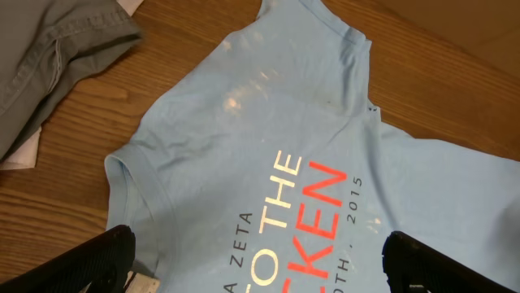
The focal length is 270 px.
- Does the TCP fall short of the printed shirt at 268,122 after 30 cm along its heading?
a. No
b. Yes
- a.
- aligned with the printed shirt at 268,122 within 1.9 cm?
a. No
b. Yes
- a.
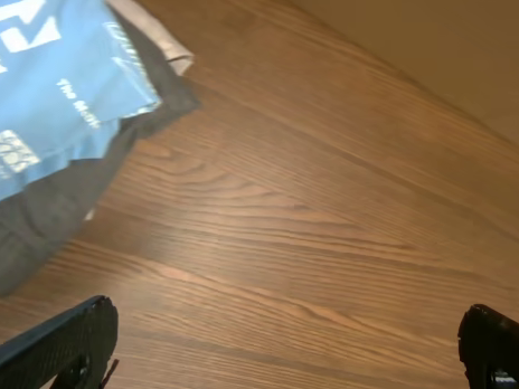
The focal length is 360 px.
- Does the TCP fall short of the light blue T-shirt at 9,87 after 40 cm along its heading?
a. Yes
b. No
- b.
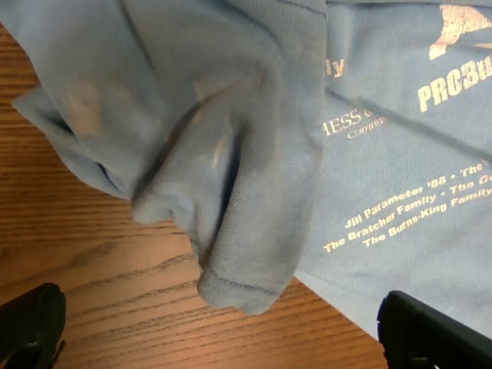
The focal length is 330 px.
- Does the TCP fall short of the shirt at 234,205 after 8.2 cm along its heading?
a. Yes
b. No
- b.
